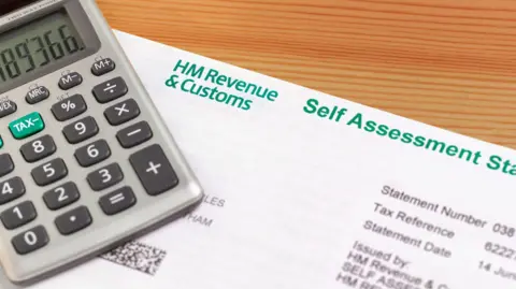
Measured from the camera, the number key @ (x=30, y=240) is 10.6 in away.
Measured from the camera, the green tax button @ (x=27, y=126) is 11.2 in away.
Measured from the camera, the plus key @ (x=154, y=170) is 10.9 in away.
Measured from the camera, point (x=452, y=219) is 10.9 in away.
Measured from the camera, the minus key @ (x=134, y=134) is 11.1 in away.
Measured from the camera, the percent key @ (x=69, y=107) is 11.3 in away.
